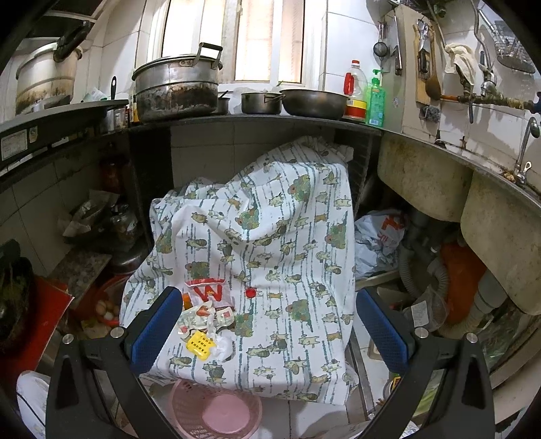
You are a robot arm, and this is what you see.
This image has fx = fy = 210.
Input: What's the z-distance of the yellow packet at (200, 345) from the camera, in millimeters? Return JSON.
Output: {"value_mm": 404}
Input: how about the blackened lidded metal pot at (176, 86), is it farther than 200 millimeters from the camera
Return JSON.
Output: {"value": true}
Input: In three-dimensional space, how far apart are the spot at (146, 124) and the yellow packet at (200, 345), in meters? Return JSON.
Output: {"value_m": 0.589}
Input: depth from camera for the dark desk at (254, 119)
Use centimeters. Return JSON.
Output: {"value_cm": 45.9}
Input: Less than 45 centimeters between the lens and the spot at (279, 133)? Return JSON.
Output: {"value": false}
